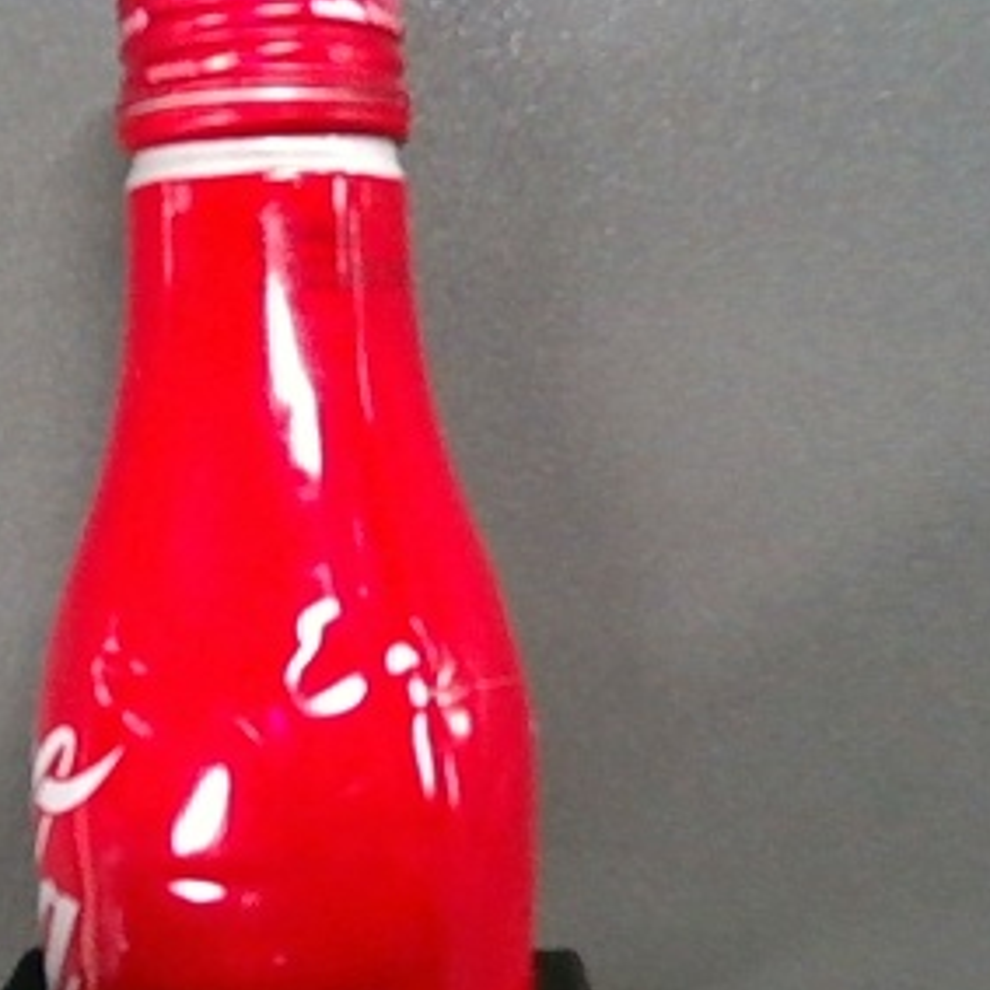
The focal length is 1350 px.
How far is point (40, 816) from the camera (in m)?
0.13
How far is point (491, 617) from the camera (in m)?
0.13
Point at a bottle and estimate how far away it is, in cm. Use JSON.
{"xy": [288, 725], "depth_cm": 11.6}
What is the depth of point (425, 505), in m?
0.12
